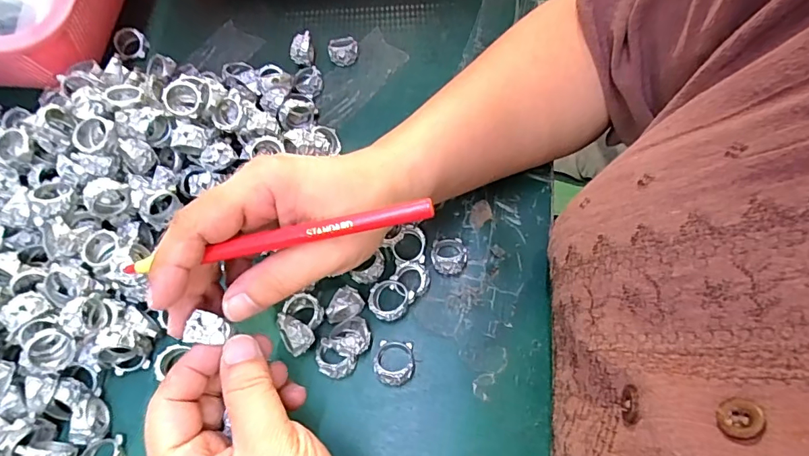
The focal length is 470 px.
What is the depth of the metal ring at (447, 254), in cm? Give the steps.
Edges: (449, 238), (449, 276)
Actual size parallel to the image plane ≈ 2.4 cm
Apparent size = 276 - 238 = 38 px
Depth = focal length × actual size / apparent size = 470 × 2.4 / 38 = 29.7 cm
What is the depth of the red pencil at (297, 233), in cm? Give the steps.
Edges: (123, 270), (434, 207)
Actual size parallel to the image plane ≈ 14.2 cm
Apparent size = √((434 - 123)² + (270 - 207)²) = 317 px
Depth = focal length × actual size / apparent size = 470 × 14.2 / 317 = 21.1 cm
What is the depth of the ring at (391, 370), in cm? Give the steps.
Edges: (394, 340), (394, 386)
Actual size parallel to the image plane ≈ 2.7 cm
Apparent size = 386 - 340 = 46 px
Depth = focal length × actual size / apparent size = 470 × 2.7 / 46 = 27.6 cm
